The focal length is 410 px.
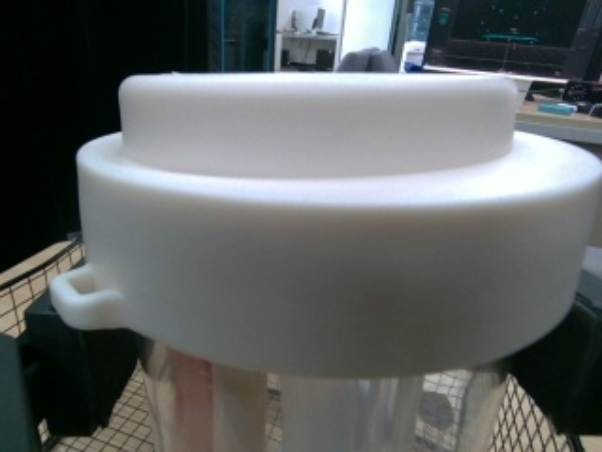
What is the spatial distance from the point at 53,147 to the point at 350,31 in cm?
360.7

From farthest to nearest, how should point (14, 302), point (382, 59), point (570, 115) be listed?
point (382, 59)
point (570, 115)
point (14, 302)

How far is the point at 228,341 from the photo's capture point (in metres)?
0.051

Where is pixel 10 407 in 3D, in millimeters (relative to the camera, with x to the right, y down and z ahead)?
(-38, 24, 51)

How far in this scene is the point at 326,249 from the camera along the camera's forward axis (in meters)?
0.045

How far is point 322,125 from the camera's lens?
5.0 centimetres

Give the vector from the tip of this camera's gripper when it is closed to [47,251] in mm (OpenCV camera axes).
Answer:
(-368, 30, 456)

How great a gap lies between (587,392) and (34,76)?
1.329 metres

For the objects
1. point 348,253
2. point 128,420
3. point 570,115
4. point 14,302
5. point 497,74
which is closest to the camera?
point 348,253

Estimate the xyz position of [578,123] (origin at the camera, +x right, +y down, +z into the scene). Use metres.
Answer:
(0.883, -0.327, 1.348)

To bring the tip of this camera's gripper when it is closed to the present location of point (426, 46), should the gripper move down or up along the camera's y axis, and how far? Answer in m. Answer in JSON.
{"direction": "up", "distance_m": 0.763}

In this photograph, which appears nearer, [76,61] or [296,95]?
[296,95]

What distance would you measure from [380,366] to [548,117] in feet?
5.190

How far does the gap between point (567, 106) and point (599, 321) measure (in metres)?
1.671

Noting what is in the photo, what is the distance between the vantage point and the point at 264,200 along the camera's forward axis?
45 mm

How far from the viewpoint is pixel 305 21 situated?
4105mm

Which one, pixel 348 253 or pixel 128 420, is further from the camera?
pixel 128 420

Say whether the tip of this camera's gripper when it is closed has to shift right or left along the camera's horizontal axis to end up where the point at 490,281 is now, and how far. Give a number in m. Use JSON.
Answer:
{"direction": "right", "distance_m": 0.021}

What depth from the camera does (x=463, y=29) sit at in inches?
66.73

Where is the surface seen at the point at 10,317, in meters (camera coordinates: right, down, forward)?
(-0.330, 0.104, 0.444)

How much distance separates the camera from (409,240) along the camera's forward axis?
46 mm

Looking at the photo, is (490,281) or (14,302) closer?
(490,281)

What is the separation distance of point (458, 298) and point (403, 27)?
14.618 feet

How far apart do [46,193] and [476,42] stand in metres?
1.687

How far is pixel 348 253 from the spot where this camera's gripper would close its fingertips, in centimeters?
6.7

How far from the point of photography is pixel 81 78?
45.46 inches

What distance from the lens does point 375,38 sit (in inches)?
160.28
